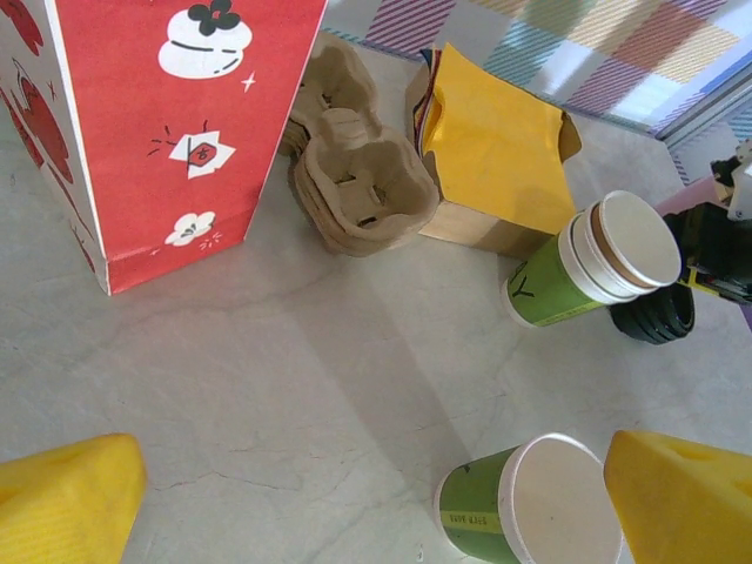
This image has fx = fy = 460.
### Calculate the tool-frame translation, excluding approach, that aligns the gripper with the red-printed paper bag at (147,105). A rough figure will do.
Approximately 10 centimeters to the left and 5 centimeters up.

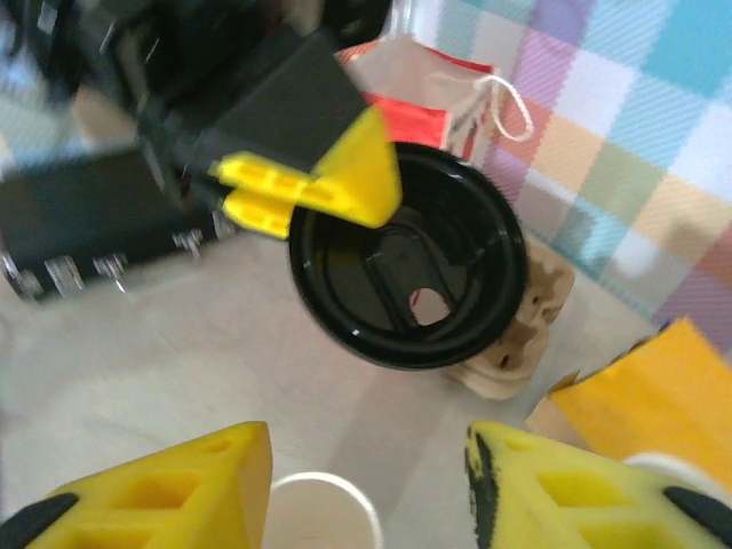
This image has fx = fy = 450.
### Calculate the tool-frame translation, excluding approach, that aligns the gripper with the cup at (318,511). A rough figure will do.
Approximately 3 centimeters to the left and 22 centimeters down.

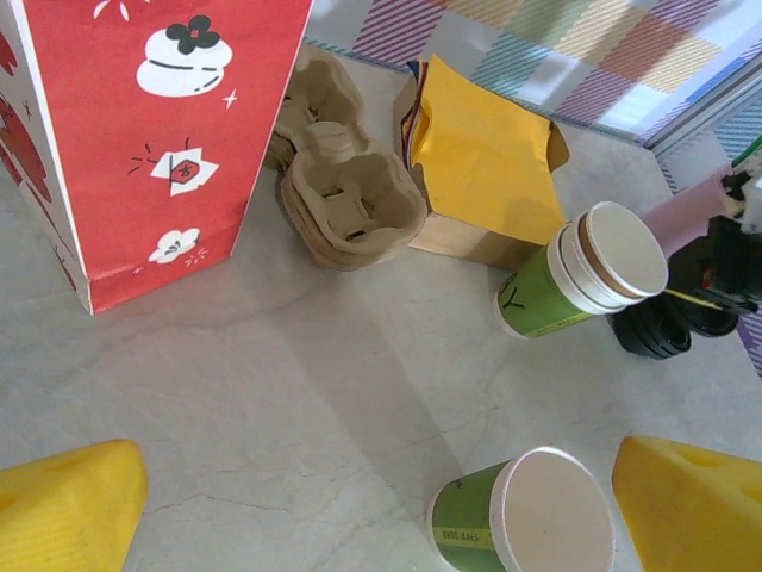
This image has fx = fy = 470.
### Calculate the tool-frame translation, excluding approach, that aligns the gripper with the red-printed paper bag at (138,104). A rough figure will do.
Approximately 10 centimeters to the left and 6 centimeters up.

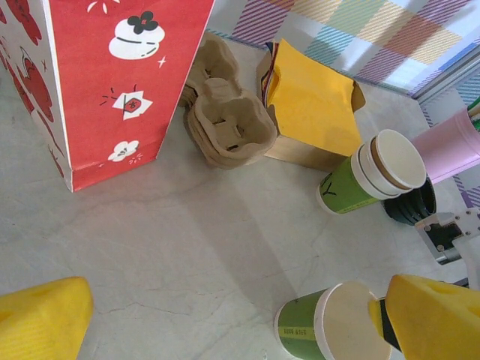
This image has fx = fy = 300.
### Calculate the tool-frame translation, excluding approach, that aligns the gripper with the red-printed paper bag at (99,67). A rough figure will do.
Approximately 10 centimeters to the left and 5 centimeters up.

